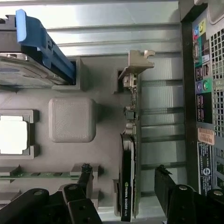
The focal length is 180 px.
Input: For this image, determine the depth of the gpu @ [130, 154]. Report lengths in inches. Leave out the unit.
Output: 7.1
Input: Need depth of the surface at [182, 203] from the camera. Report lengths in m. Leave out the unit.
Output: 0.083
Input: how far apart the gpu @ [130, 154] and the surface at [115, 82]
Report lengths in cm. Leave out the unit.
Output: 8.5
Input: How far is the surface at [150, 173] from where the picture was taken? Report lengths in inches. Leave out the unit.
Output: 10.4
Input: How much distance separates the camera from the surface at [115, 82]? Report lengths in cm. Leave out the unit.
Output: 21.5
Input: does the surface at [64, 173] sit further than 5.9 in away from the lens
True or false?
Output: True
